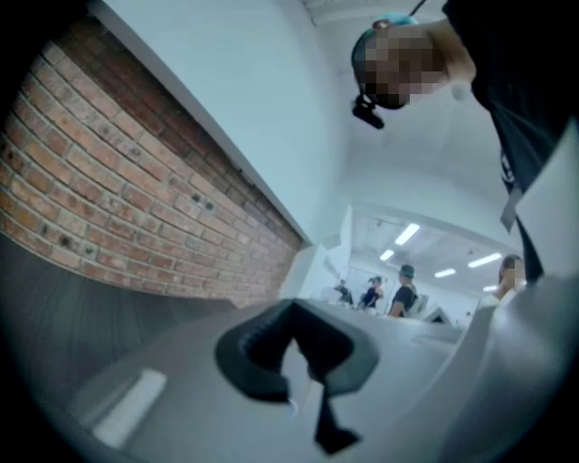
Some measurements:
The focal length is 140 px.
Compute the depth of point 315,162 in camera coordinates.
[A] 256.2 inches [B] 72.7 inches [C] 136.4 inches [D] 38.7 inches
[D] 38.7 inches
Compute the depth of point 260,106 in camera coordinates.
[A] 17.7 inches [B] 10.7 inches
[A] 17.7 inches
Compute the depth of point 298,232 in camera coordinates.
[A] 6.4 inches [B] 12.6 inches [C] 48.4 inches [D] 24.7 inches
[C] 48.4 inches
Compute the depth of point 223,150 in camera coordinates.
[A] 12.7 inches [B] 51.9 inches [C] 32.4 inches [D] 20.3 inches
[D] 20.3 inches
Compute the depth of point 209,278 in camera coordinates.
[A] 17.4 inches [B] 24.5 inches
[B] 24.5 inches
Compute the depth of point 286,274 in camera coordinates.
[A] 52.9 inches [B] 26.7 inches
[A] 52.9 inches
